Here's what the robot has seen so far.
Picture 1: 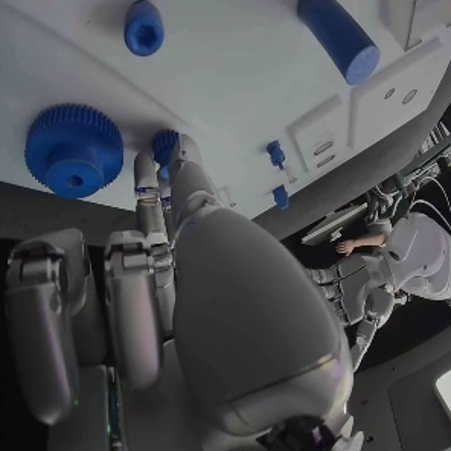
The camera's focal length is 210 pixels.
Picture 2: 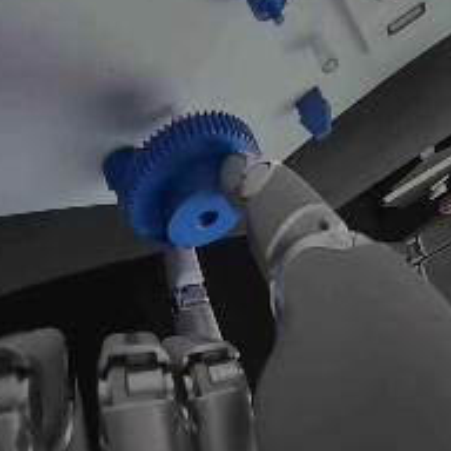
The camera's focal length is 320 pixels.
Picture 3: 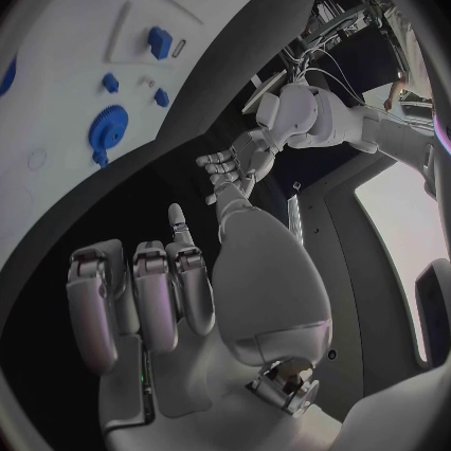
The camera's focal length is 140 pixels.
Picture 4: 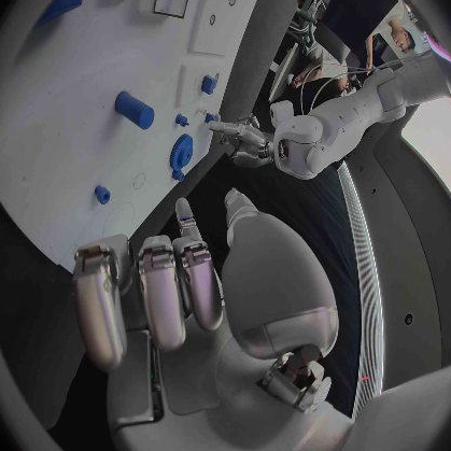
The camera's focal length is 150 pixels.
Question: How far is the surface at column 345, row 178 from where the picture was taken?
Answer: 1988 millimeters.

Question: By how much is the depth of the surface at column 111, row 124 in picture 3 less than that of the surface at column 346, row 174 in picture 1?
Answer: 227 millimeters.

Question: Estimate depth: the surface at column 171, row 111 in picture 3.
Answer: 273 millimeters.

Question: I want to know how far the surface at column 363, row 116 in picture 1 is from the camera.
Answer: 176 millimeters.

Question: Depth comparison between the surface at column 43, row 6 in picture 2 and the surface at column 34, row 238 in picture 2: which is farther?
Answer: The surface at column 34, row 238 in picture 2.

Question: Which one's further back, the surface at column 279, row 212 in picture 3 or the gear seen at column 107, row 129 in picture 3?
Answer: The surface at column 279, row 212 in picture 3.

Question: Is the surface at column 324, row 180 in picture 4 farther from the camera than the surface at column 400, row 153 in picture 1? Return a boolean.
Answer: True

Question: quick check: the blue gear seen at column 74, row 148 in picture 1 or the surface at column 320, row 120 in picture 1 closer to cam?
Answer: The blue gear seen at column 74, row 148 in picture 1.

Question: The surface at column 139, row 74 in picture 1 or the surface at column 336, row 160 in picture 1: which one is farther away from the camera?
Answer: The surface at column 336, row 160 in picture 1.

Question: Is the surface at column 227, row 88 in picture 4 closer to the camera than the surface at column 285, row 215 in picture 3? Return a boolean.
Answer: True

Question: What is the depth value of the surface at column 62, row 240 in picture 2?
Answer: 219 millimeters.

